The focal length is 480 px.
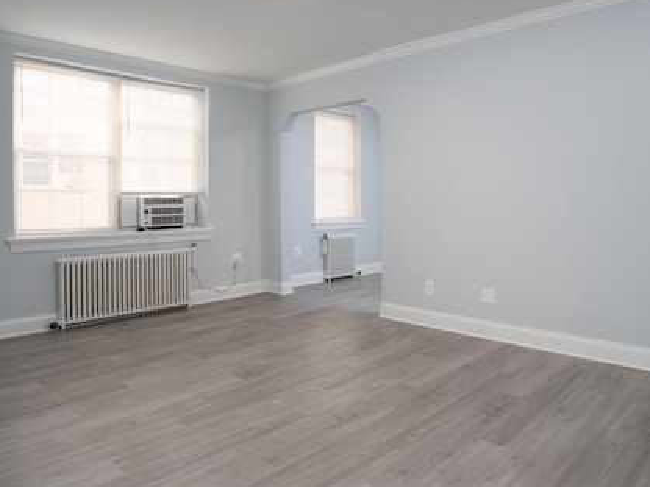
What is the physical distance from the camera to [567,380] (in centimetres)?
322

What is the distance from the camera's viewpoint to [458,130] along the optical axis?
13.9 ft

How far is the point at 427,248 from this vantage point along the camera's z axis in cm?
458

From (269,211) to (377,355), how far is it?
307cm

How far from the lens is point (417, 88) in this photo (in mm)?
4505

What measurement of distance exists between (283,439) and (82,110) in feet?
13.1

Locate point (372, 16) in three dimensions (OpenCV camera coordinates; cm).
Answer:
(39, -183, 374)

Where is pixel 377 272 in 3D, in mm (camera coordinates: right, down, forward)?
(879, 462, 7950)

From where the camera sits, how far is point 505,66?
3.88 metres

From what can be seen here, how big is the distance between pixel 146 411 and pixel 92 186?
116 inches

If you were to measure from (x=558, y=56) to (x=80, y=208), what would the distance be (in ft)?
15.2

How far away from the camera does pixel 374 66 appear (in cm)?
486

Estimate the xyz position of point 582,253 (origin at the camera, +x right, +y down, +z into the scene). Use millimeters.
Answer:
(1959, 73, 3572)

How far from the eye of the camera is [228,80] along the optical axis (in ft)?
19.1

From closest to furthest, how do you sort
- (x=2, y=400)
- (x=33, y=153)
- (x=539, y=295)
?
(x=2, y=400) → (x=539, y=295) → (x=33, y=153)

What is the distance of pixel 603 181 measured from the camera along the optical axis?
341cm

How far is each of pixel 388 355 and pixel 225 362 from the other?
125 centimetres

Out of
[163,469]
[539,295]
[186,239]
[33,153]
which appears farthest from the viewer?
[186,239]

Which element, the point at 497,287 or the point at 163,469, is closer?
the point at 163,469

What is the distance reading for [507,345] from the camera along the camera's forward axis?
13.0ft

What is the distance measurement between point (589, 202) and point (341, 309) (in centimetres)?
281

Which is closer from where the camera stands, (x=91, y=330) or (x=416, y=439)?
(x=416, y=439)

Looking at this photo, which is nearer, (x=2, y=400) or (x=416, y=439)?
(x=416, y=439)
